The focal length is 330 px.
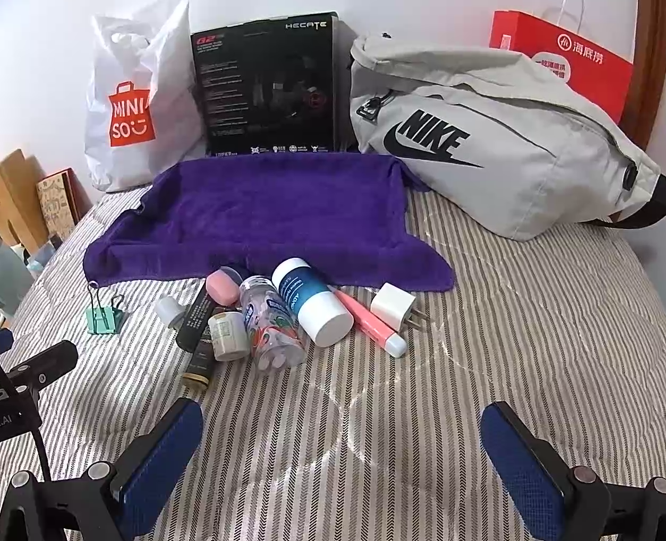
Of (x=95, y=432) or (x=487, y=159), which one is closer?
(x=95, y=432)

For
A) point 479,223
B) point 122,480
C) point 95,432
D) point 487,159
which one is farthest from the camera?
point 479,223

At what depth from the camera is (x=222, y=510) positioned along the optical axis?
0.16 m

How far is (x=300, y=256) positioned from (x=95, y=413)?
0.23 meters

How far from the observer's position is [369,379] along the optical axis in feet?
0.75

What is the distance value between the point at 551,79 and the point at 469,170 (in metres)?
0.15

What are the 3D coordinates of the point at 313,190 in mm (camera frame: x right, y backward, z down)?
(-25, -416, -104)

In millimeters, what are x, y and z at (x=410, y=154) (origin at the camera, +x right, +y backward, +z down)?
(96, -386, -148)

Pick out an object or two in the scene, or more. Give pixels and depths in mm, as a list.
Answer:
- purple towel (272, 218): 374 mm

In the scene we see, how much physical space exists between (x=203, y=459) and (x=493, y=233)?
0.37 m

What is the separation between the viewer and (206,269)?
303 millimetres

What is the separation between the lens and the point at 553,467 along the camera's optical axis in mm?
58

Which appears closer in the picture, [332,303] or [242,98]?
[332,303]

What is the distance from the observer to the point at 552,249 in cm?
33.5

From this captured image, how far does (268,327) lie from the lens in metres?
0.22

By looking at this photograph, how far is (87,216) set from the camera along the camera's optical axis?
1.476 ft

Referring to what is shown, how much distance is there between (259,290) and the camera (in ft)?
0.86

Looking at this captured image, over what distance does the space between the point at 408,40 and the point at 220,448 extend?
548 mm
